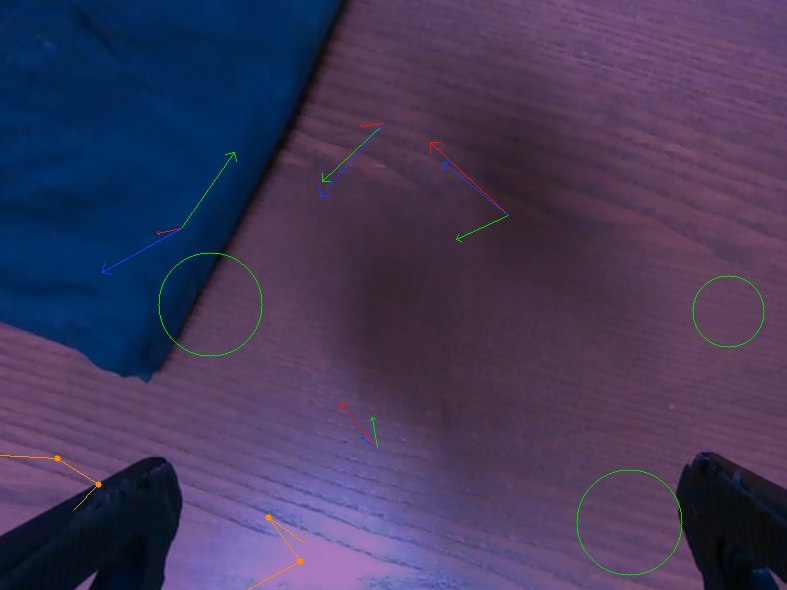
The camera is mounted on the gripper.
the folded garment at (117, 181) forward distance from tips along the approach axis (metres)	0.158
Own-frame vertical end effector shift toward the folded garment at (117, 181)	up
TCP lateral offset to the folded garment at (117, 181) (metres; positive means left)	+0.137
